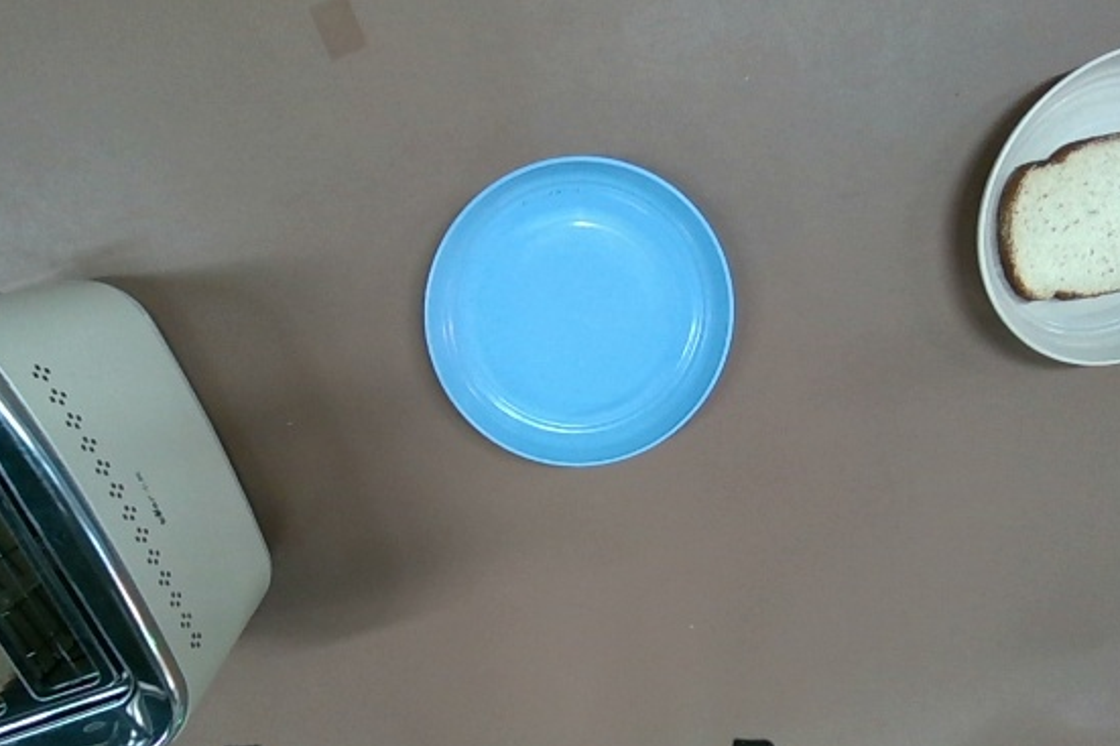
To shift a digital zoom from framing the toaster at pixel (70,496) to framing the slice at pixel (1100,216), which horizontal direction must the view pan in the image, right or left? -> Right.
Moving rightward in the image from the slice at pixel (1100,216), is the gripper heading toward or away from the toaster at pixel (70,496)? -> Away from.
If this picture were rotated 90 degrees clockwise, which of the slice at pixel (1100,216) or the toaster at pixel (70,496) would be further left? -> The toaster.
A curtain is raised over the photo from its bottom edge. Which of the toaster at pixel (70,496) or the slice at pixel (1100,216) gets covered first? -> The toaster.
